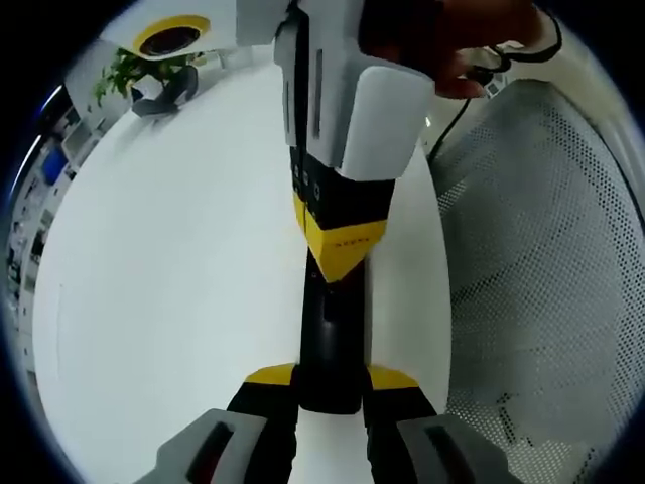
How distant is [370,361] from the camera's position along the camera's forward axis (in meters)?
0.120

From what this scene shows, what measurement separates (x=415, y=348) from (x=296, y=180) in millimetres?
120

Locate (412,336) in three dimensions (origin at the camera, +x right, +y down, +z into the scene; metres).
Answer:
(0.051, 0.050, 0.124)

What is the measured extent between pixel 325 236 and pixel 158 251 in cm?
18.0

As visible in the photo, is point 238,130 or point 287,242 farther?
point 238,130

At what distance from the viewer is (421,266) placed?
0.466ft

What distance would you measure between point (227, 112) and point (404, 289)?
333 mm

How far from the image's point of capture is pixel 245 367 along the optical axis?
0.120 meters

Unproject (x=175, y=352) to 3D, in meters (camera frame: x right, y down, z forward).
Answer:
(-0.122, 0.073, 0.120)

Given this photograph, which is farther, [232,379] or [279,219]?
[279,219]

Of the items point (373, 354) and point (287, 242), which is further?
point (287, 242)

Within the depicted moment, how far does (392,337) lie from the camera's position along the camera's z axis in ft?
0.409

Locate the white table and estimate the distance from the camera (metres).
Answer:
(170, 292), 0.138 metres

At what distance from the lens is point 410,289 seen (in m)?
0.136

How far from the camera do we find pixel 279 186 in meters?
0.174

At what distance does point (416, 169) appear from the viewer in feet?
0.587

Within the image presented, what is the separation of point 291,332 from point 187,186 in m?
0.185

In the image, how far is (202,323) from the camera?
130 mm
